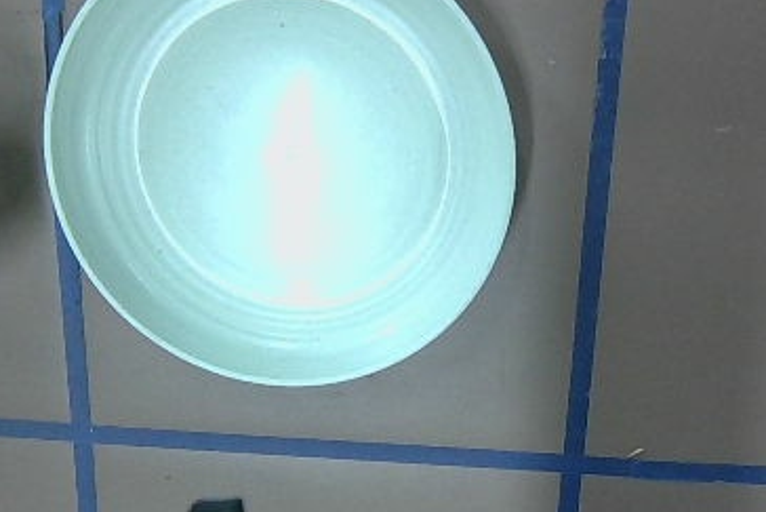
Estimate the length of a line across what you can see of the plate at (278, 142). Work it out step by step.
Actual size ~ 19.8 cm
Edge pixels: (45, 149), (514, 149)
Apparent size = 514 - 45 = 469 px
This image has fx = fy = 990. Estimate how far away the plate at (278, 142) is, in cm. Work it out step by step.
Distance = focal length * actual size / apparent size = 990 * 19.8 / 469 = 41.8 cm
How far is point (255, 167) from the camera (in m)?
0.433
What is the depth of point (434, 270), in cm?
43.7
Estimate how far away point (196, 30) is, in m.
0.415
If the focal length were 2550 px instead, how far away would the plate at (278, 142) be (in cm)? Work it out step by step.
Distance = focal length * actual size / apparent size = 2550 * 19.8 / 469 = 107.7 cm
